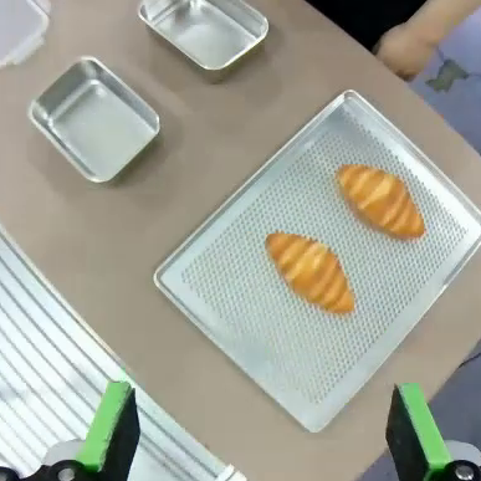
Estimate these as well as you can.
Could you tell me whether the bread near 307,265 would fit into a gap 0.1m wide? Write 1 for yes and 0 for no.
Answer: 1
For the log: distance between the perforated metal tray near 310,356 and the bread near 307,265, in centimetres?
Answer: around 12.6cm
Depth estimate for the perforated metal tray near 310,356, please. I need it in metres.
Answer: around 0.593m
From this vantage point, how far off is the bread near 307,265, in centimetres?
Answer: around 56.1cm
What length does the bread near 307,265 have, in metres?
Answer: around 0.124m
